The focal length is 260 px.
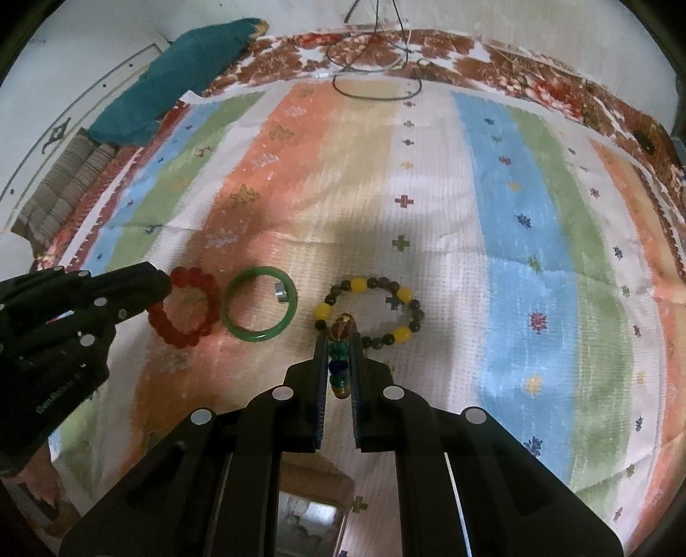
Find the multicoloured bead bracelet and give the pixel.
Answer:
(341, 354)

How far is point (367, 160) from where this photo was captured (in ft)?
0.993

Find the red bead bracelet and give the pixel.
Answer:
[189, 334]

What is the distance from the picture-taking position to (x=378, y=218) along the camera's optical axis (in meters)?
0.260

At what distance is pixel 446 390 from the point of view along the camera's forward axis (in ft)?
0.590

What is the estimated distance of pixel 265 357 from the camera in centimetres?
20.9

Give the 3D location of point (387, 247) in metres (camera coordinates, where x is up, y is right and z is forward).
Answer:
(0.032, 0.042, 0.243)

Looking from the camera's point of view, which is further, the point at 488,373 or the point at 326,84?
the point at 326,84

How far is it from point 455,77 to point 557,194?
0.377 m

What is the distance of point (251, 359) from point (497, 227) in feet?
0.890

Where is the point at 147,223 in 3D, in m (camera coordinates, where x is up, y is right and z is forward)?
(0.085, -0.288, 0.304)

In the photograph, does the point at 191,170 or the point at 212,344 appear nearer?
the point at 212,344

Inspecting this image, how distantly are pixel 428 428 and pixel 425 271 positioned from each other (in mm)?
179

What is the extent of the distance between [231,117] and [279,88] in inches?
4.95

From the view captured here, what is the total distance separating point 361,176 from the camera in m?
0.291

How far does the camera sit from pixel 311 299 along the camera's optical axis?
230 mm

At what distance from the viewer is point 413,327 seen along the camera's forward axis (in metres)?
0.204

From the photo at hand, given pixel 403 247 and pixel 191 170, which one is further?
pixel 191 170

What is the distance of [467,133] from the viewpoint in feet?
1.046

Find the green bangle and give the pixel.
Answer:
[257, 334]
